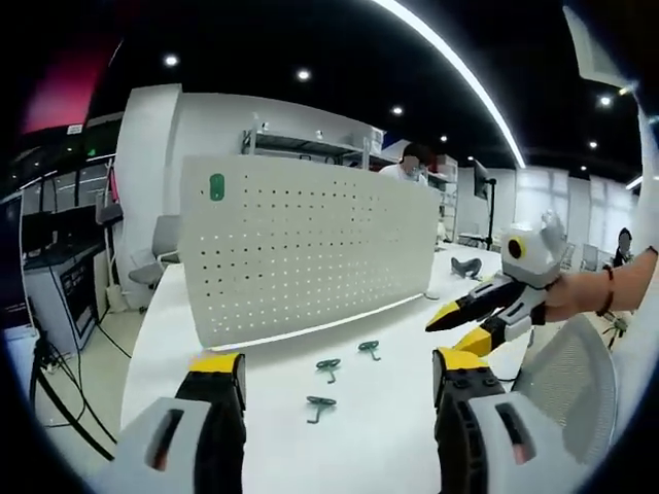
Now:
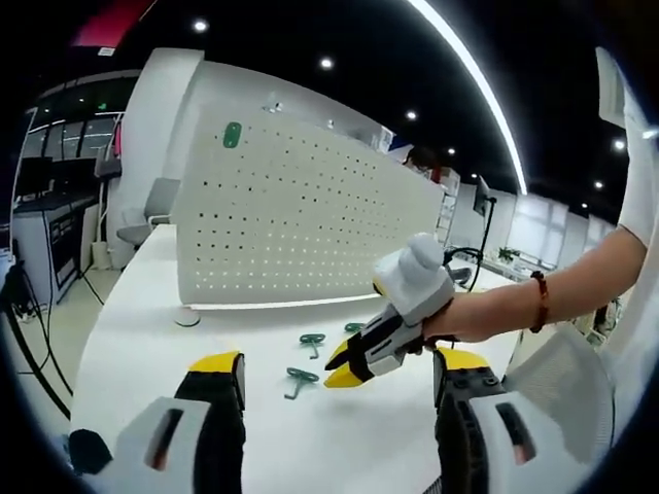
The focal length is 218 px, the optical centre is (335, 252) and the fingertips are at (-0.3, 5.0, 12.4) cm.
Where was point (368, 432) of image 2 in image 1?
[385, 446]
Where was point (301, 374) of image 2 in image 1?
[320, 400]
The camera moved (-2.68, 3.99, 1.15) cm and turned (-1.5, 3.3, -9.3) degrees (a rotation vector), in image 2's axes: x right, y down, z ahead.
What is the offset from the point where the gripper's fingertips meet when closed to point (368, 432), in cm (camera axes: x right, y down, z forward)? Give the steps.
Same point in image 1: (385, 446)
Lens distortion: too large to triangulate
Estimated depth ≈ 19.0 cm
Right of the camera ≈ 3.9 cm
Down from the camera ≈ 21.4 cm
Offset = (right, down, depth) − fingertips = (3.9, 21.4, 19.0) − (-0.3, 5.0, 12.4) = (4.2, 16.4, 6.6) cm
Between the fingers? no
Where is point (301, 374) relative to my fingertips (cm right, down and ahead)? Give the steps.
Same point in image 1: (320, 400)
Lens distortion: too large to triangulate
Estimated depth ≈ 25.5 cm
Right of the camera ≈ -4.5 cm
Down from the camera ≈ 16.2 cm
Offset = (right, down, depth) − fingertips = (-4.5, 16.2, 25.5) − (-0.3, 5.0, 12.4) = (-4.2, 11.2, 13.1) cm
Between the fingers? no
